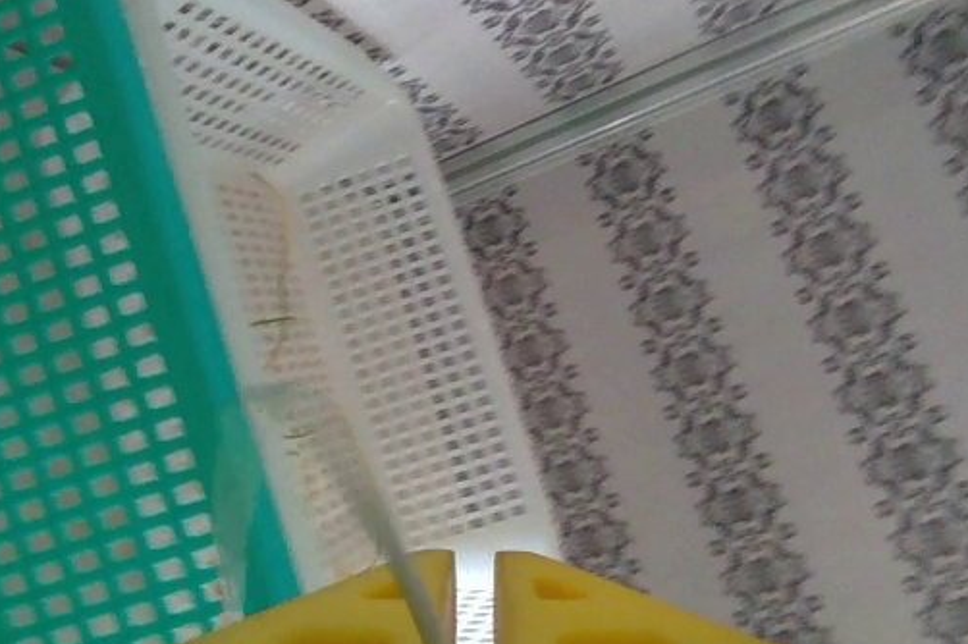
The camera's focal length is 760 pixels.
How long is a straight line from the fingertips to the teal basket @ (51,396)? 207 mm, roughly.
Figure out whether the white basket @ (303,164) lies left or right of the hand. For the white basket @ (303,164), it's left.
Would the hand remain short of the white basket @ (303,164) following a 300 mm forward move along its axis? Yes
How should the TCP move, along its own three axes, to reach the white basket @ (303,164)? Shift 114 mm to the left, 63 mm down and 427 mm forward.
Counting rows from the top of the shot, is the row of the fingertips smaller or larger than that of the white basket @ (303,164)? The row number is larger for the fingertips.
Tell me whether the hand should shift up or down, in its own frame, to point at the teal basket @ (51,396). For pointing at the teal basket @ (51,396), the required vertical shift in the gripper frame is down.
